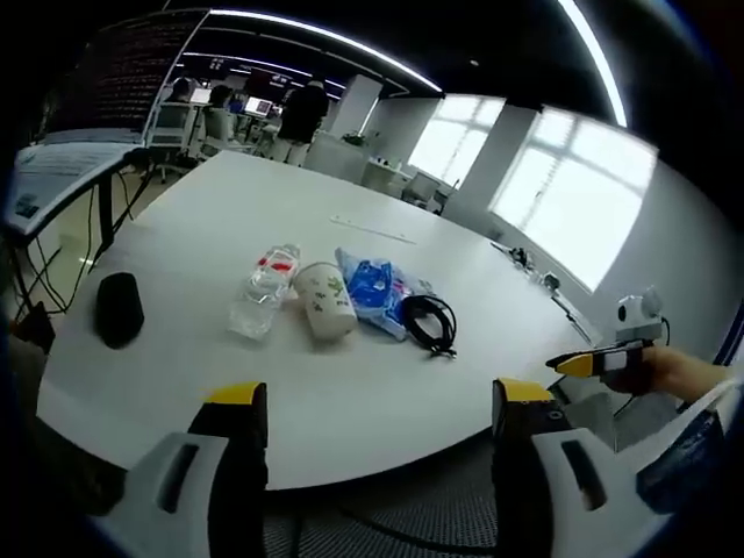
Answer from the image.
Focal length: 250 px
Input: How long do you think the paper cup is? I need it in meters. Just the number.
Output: 0.098
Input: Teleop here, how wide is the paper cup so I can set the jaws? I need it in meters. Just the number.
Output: 0.055
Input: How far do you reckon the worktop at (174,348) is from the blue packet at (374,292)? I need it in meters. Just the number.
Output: 0.292
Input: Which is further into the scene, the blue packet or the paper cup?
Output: blue packet
